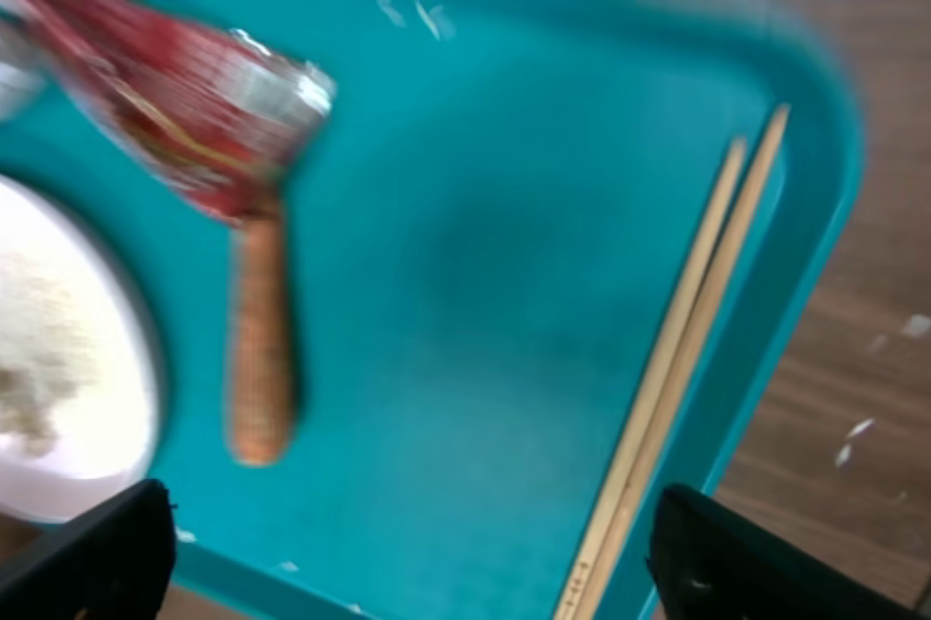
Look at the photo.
**Question:** is the robot's hand on the left or right of the plate seen at <106, 417> in this shot?
**Answer:** right

**Question:** right or left: gripper position relative to the wrapper seen at <183, 93> in the photo?
**Answer:** right

**Question:** Which horizontal side of the stick seen at <257, 352> does the robot's hand occupy in the photo?
**Answer:** right

